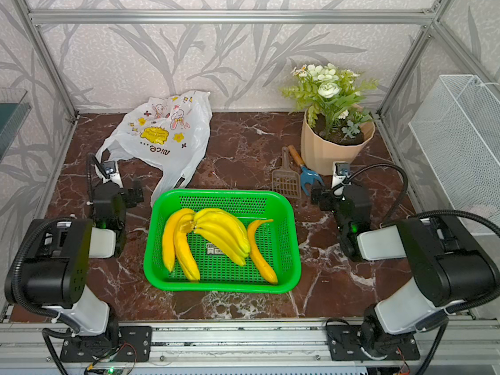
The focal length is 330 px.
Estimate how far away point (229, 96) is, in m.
1.224
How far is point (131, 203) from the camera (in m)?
0.884
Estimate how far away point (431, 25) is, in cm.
96.5
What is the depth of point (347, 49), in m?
1.071
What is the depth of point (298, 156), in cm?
107.4
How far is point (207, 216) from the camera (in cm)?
87.0
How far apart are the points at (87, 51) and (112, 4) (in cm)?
19.6
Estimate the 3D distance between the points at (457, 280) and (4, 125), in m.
0.858
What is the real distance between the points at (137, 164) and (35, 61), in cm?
45.7
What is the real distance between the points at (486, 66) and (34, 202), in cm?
132.1
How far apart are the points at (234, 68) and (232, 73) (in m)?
0.022
